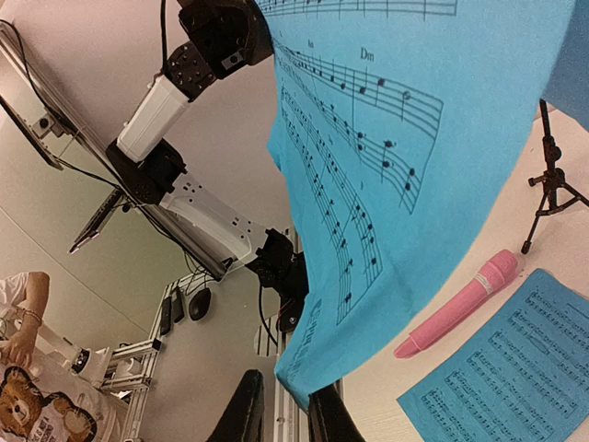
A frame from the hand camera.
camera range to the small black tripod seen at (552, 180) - 0.36 m
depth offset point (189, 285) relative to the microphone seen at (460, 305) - 0.54 m
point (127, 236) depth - 1.40 m
